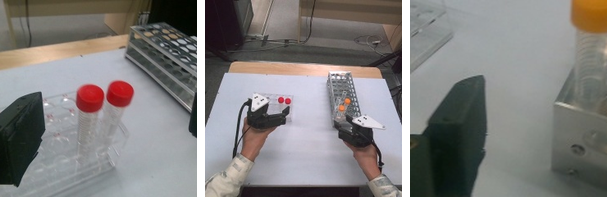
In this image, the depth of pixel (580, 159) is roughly sixteen centimetres.
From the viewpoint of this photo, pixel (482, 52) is twenty-nine centimetres away.
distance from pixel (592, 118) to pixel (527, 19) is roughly twenty-two centimetres
